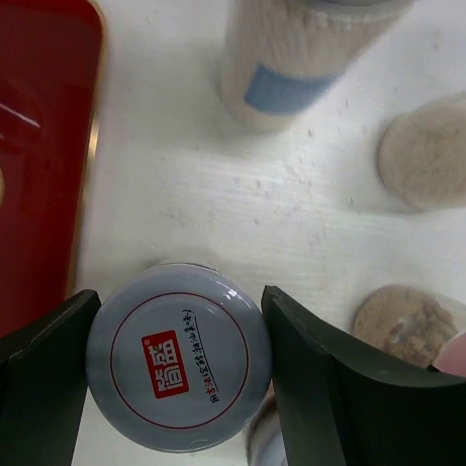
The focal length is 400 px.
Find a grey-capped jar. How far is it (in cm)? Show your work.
Location: (179, 356)
Edge pixels: (113, 425), (244, 294)
Size in the image = √((244 − 113)² + (425 − 294)²) = 185 px
True size ≈ 5.8 cm
Depth = focal length × true size ÷ size in the image = 400 × 5.8 ÷ 185 = 12.5 cm
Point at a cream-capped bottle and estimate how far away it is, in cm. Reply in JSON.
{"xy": [440, 152], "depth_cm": 18.6}
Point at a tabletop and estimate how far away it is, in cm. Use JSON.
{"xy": [172, 182], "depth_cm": 24.4}
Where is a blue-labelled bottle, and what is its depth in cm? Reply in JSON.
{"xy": [294, 61], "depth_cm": 13.7}
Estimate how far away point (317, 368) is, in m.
0.084
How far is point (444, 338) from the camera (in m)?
0.179
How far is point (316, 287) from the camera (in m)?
0.247
